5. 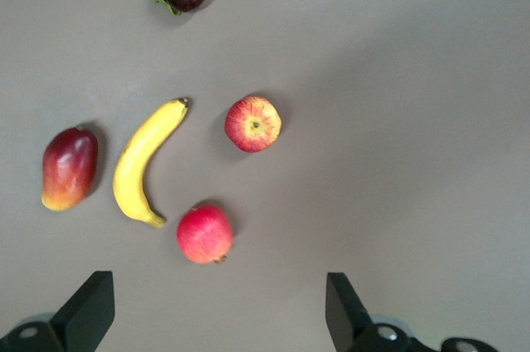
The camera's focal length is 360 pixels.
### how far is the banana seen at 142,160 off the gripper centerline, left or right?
12.7 cm left

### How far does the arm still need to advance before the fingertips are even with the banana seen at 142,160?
about 33.3 cm

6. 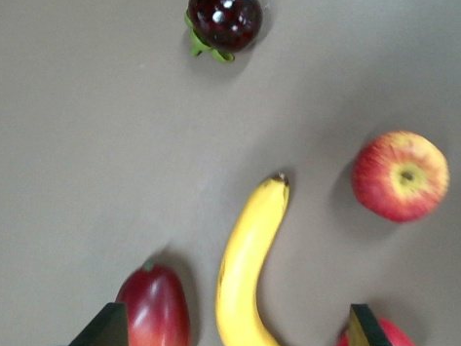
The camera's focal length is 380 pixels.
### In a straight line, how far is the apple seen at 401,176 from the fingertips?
about 18.3 cm

